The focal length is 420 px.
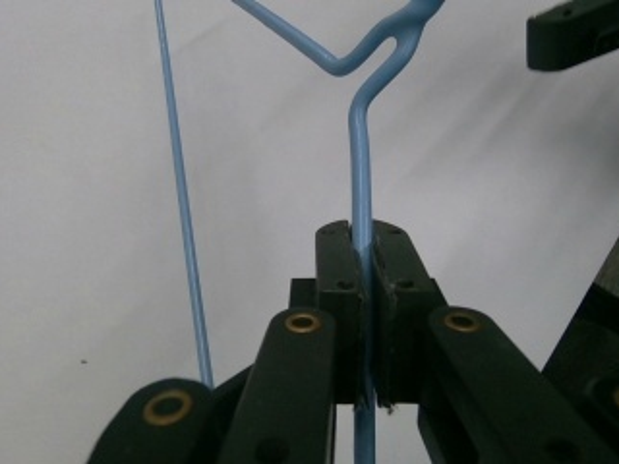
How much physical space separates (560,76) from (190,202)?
26.2cm

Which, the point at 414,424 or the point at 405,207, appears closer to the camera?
the point at 414,424

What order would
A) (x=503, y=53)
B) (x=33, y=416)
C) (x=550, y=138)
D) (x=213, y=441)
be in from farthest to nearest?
(x=503, y=53), (x=550, y=138), (x=33, y=416), (x=213, y=441)

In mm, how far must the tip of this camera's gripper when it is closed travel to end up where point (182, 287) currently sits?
122

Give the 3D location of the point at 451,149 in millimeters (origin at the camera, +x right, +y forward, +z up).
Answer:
(87, 254, 50)

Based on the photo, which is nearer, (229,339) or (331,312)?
(331,312)

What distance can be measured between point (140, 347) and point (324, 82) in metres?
0.194

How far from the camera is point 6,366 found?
18.8 centimetres

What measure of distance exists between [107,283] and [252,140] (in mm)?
113

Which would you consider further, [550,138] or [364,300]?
[550,138]

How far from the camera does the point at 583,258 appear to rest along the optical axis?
0.735 ft

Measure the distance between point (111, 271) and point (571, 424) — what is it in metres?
0.208

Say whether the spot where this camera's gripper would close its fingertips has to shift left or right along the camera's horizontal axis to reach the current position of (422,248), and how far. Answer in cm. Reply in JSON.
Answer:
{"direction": "right", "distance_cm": 4.9}

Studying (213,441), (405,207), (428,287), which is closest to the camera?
(213,441)

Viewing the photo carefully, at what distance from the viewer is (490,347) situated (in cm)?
6.5

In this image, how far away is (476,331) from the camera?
69mm

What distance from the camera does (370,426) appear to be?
0.297 ft

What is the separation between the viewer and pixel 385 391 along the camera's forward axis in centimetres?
8.2

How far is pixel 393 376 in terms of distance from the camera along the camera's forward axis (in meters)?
0.080

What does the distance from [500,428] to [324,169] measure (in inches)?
8.04

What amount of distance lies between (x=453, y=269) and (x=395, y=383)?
150 millimetres

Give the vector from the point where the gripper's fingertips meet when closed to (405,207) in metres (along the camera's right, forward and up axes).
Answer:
(0.042, 0.121, 0.021)

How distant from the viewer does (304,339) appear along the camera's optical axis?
69mm

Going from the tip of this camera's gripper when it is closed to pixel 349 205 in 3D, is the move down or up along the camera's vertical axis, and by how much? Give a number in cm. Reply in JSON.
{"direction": "up", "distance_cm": 2.2}

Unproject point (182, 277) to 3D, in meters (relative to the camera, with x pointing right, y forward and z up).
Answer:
(-0.063, 0.211, -0.023)

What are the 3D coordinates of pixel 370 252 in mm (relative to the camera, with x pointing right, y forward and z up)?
(14, 98, -5)

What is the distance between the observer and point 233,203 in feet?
0.760
